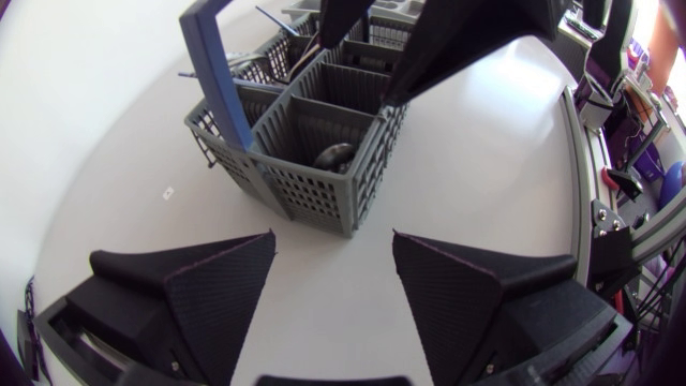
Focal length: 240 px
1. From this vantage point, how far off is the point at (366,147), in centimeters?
13.5
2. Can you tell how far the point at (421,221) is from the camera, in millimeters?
230
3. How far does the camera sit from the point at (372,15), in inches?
9.4
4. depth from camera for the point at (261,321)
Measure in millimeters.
191
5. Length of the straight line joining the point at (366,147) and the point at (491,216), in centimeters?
18.6
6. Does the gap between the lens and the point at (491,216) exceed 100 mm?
yes
